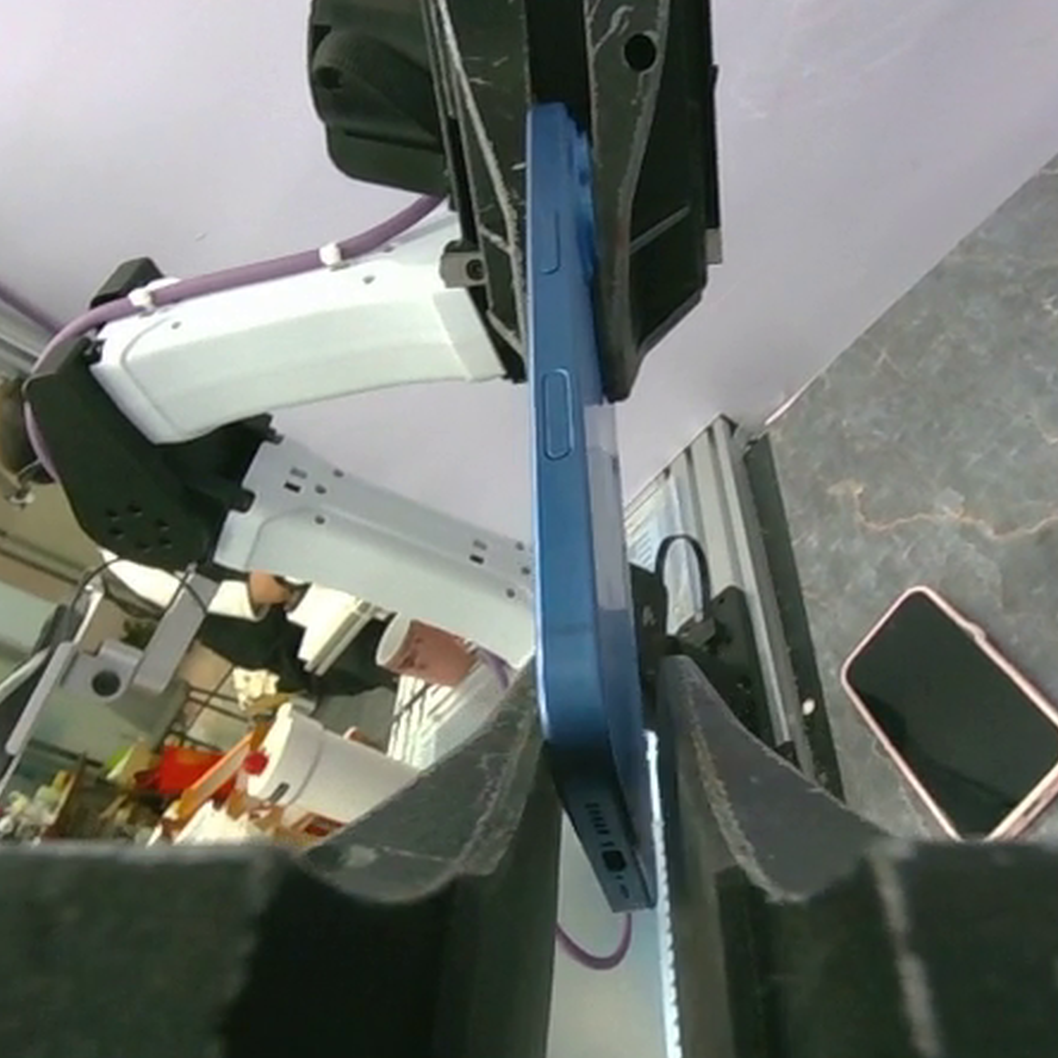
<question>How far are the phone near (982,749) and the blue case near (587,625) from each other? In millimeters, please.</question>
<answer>388</answer>
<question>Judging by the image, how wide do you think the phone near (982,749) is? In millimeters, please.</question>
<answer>77</answer>
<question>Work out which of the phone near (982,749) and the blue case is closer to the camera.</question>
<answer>blue case</answer>
